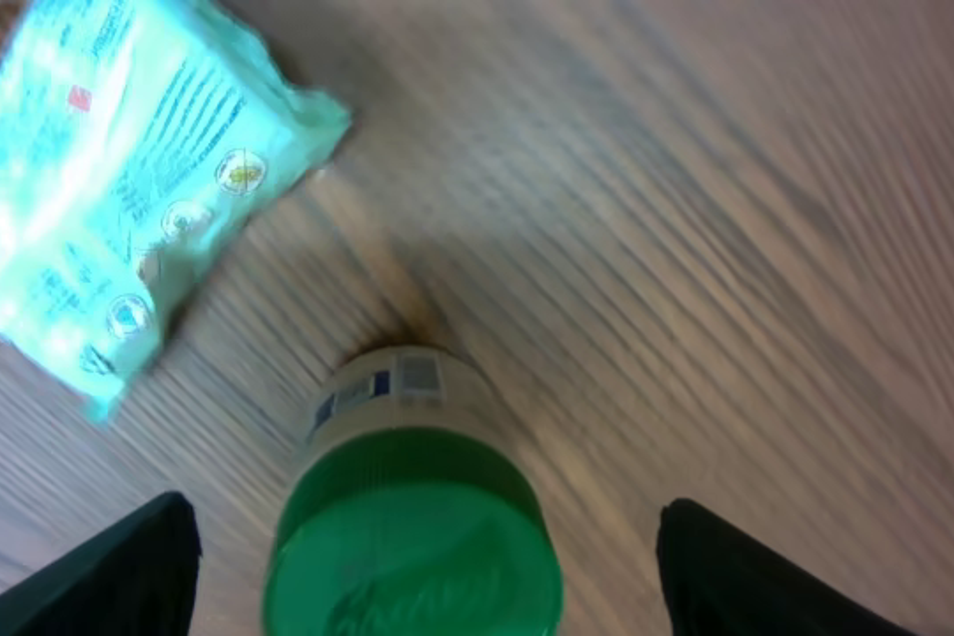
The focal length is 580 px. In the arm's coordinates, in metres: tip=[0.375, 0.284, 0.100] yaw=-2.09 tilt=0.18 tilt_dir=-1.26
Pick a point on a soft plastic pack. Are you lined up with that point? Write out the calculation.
Soft plastic pack: pixel (138, 133)
Where the gripper would land: (425, 443)
Gap right in the image: about -0.067 m
Gap up in the image: about 0.063 m
Image right, in the arm's axes = (cos(yaw), sin(yaw)) = (cos(-2.09), sin(-2.09)) = (-0.496, -0.868)
Image up, in the arm's axes = (-sin(yaw), cos(yaw)) = (0.868, -0.496)
Move = gap right * image right + gap up * image up = -0.067 * (-0.496, -0.868) + 0.063 * (0.868, -0.496) = (0.088, 0.027) m
New position = tip + move = (0.375, 0.284) + (0.088, 0.027) = (0.463, 0.311) m
Length of the move = sqrt(0.088^2 + 0.027^2) = 0.092 m
Lined up (within 0.02 m)? 0.092 >= 0.02, so no
